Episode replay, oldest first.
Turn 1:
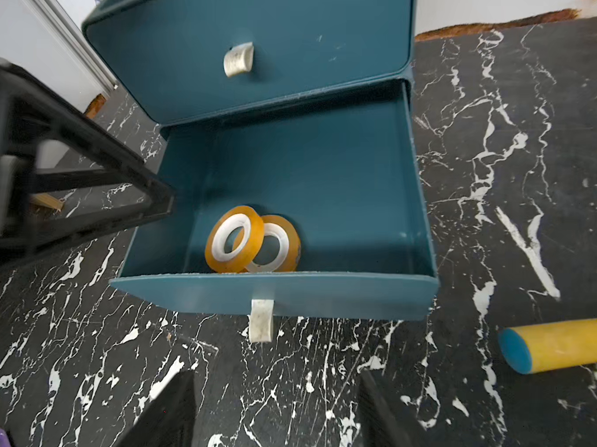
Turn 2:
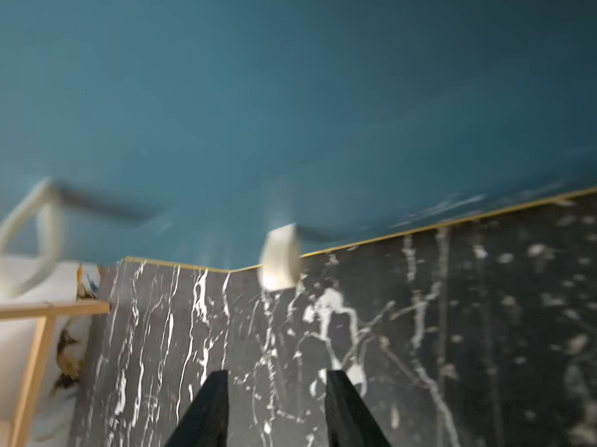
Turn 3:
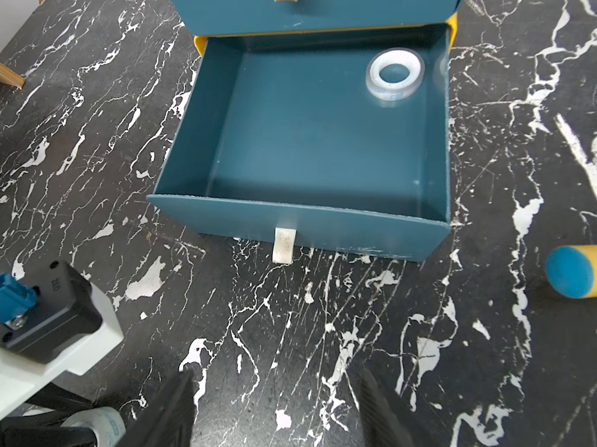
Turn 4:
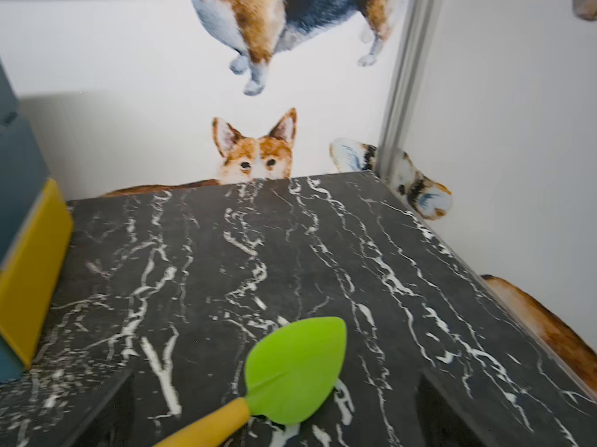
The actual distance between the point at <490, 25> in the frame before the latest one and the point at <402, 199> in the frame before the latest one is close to 18.2 cm.
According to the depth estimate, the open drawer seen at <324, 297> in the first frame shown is 16.1 cm from the camera.
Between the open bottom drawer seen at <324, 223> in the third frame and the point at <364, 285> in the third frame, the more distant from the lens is the point at <364, 285> in the third frame.
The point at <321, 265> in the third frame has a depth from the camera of 22.3 cm.
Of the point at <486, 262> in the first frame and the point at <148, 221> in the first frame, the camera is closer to the point at <148, 221> in the first frame.
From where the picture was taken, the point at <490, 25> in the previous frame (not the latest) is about 27.3 cm away.
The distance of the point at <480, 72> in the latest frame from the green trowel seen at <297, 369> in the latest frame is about 42.4 cm.
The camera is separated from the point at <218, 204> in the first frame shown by 26.8 cm.
